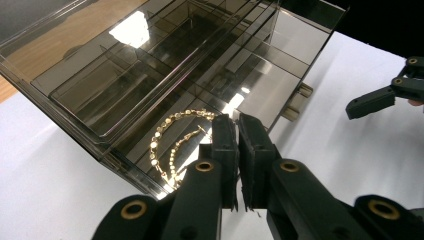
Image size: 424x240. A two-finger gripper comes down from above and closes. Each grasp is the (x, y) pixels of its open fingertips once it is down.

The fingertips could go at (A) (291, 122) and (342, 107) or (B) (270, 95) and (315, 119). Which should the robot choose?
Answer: B

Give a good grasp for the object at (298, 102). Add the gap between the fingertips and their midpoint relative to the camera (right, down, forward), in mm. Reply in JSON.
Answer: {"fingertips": [[272, 98], [310, 120]], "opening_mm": 35, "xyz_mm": [66, -9, 181]}

